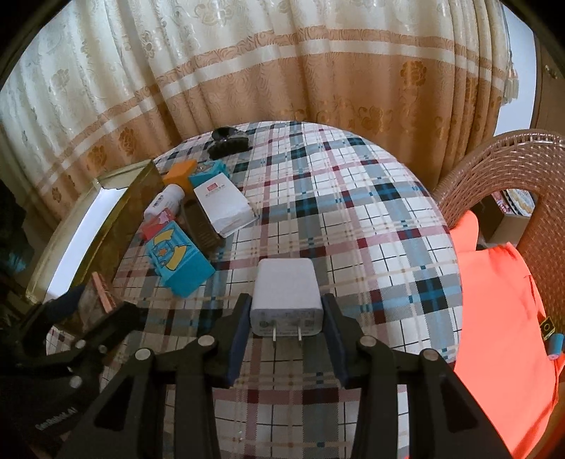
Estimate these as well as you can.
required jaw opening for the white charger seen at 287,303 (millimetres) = 35
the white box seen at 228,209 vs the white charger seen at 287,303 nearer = white charger
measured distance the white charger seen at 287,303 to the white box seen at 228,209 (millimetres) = 119
